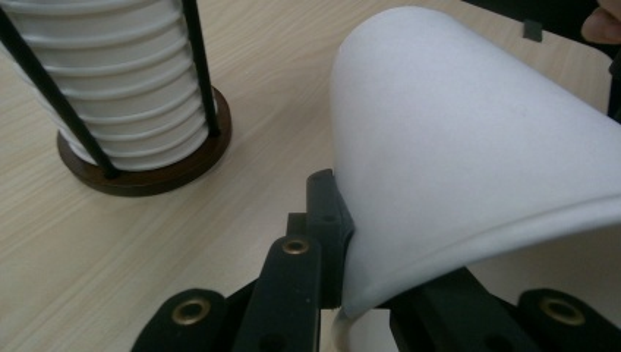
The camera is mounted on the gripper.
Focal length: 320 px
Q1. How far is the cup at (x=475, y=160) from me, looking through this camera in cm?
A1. about 6.4 centimetres

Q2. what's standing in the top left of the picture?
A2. a stack of white paper cups in a holder

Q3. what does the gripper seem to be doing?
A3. handling a white paper cup

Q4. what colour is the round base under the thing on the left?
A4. dark brown

